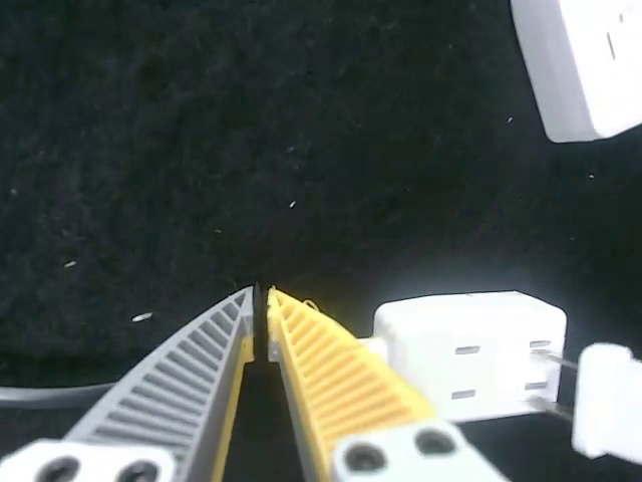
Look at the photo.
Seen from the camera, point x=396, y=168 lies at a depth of 0.117 m.
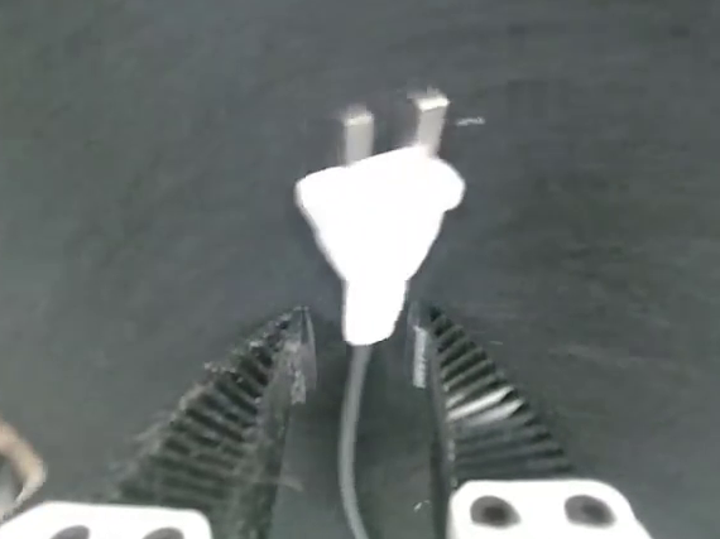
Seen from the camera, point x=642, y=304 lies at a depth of 0.112 m.
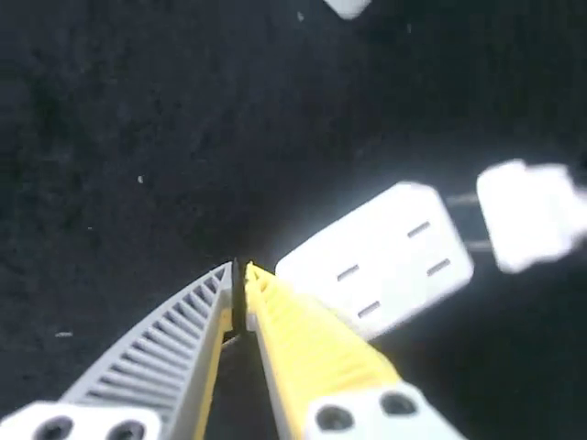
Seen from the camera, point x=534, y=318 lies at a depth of 0.144 m.
